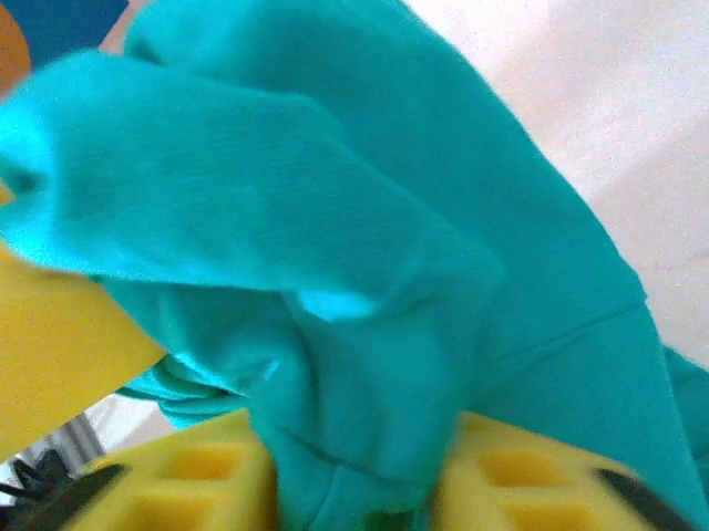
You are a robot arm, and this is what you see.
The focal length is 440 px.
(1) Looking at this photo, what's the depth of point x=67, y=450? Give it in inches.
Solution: About 19 in
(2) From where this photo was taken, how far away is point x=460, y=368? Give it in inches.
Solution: About 3 in
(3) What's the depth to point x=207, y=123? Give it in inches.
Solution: About 2 in
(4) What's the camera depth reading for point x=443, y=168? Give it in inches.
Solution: About 3 in
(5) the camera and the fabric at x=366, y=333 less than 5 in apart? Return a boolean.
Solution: True
